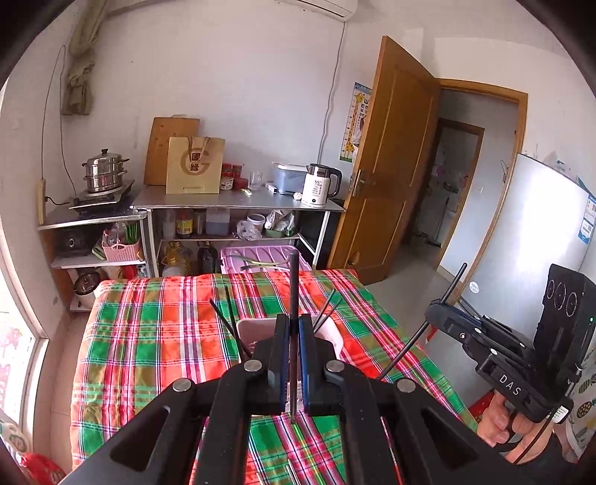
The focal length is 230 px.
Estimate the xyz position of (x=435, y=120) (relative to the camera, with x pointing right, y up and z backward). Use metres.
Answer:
(1.152, 1.159, -1.358)

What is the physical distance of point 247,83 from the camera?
112.3 centimetres

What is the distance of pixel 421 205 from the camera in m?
3.167

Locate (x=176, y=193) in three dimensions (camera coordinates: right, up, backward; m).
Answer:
(-0.650, 0.373, -1.097)

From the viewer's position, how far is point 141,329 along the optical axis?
39.1 centimetres

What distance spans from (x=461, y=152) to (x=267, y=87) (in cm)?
290.7

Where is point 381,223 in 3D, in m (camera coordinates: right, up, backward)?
(0.667, 0.289, -1.664)

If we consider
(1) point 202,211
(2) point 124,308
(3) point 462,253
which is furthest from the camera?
(3) point 462,253

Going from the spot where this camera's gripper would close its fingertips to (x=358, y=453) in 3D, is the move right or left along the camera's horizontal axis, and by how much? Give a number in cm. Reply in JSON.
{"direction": "right", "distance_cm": 1.6}

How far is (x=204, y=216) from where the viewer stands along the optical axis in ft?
4.533

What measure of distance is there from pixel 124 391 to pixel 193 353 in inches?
6.48

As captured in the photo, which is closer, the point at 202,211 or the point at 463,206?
the point at 202,211

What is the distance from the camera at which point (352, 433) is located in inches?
1.90

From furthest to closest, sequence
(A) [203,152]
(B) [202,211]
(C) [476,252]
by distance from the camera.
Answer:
(C) [476,252] → (B) [202,211] → (A) [203,152]

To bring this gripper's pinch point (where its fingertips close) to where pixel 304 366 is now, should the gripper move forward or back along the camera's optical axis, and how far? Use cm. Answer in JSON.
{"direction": "back", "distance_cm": 4.8}

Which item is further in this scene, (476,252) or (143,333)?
(476,252)

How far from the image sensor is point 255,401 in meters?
0.067

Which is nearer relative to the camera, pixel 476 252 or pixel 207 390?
pixel 207 390

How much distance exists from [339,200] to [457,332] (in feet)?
4.662

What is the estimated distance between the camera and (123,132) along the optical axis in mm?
959

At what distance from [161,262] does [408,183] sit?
1.875 m

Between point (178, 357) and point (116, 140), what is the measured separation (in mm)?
1437

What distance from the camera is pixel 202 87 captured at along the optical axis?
103.7 centimetres

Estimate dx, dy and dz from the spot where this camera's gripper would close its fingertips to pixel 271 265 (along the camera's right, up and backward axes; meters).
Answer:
(-0.147, 0.006, -1.271)

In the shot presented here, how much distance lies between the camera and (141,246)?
99.9 centimetres

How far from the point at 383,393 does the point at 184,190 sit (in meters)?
1.298

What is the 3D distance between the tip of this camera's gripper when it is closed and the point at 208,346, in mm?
353
